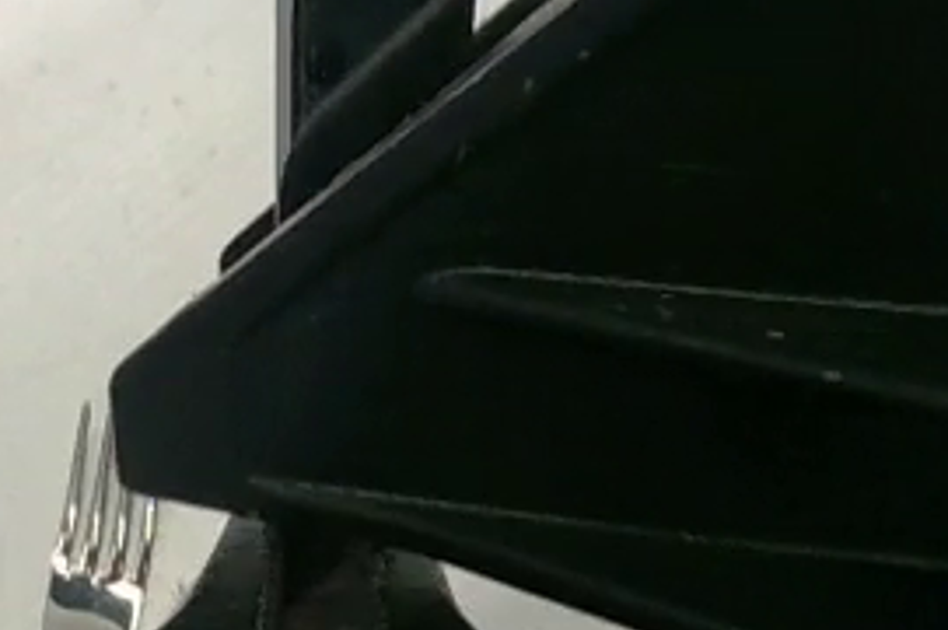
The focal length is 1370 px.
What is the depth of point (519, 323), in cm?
10.6
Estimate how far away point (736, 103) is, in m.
0.095
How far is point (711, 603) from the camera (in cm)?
10.5
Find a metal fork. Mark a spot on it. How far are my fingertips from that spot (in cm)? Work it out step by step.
Where the fingertips would meet: pixel (328, 593), depth ≈ 14.8 cm
Metal fork: pixel (106, 540), depth ≈ 35.7 cm
Ahead = object depth - fingertip depth = 35.7 - 14.8 = 20.9 cm
Right of the fingertips ≈ -7.0 cm
Down from the fingertips ≈ 2.1 cm
Total distance = sqrt(ahead^2 + right^2 + down^2) = sqrt(20.9^2 + (-7.0)^2 + 2.1^2) = 22.1 cm
